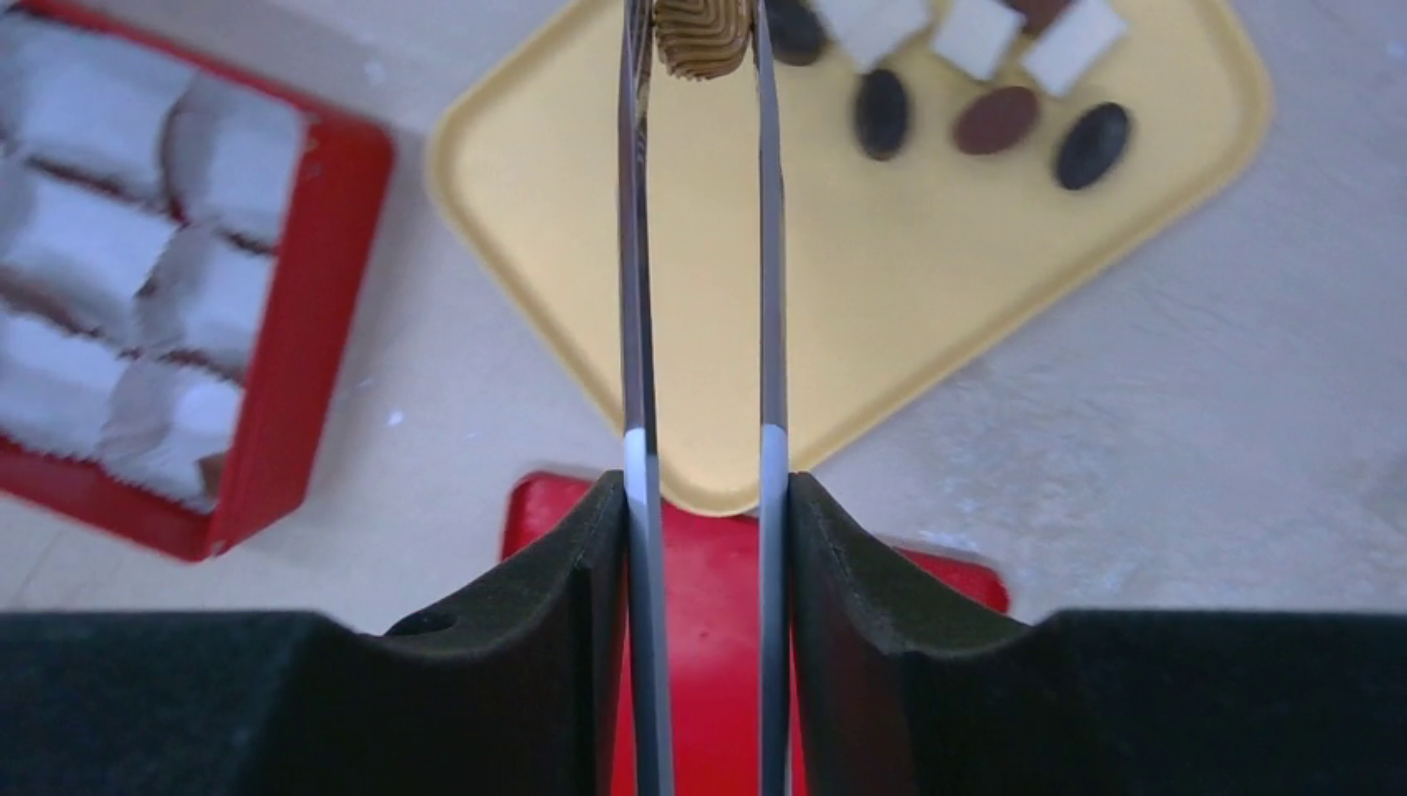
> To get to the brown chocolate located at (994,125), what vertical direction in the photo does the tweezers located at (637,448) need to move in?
Up
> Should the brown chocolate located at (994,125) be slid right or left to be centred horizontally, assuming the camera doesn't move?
Left
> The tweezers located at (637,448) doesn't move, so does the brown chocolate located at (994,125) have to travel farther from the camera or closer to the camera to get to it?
Closer
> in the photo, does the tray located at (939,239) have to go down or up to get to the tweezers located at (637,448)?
Down
